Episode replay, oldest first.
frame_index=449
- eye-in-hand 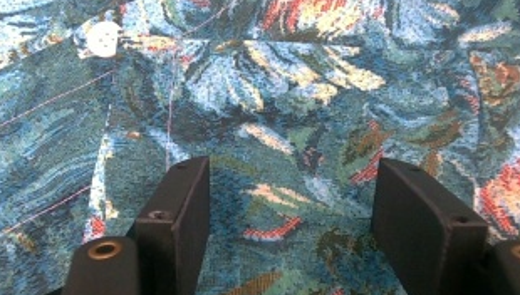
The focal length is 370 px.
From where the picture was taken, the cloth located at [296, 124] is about 9.9 centimeters away.
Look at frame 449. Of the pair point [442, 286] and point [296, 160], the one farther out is point [296, 160].
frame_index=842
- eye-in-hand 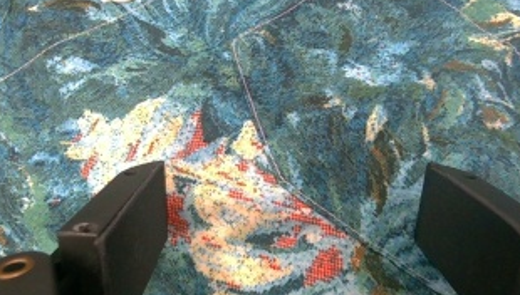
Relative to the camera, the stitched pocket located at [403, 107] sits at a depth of 12.6 centimeters.
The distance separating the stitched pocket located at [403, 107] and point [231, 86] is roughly 6.0 centimeters.
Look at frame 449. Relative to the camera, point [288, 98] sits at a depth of 10.2 centimeters.
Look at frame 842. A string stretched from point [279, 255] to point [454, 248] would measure 4.5 centimeters.
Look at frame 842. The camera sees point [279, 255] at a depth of 10.4 centimeters.
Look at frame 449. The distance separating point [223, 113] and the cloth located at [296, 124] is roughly 2.0 centimeters.
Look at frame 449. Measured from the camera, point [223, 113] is 10.0 centimeters away.
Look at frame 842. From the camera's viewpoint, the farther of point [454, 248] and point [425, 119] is point [425, 119].
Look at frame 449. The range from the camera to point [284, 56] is 10.7 centimeters.
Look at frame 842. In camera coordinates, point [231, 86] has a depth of 12.7 centimeters.
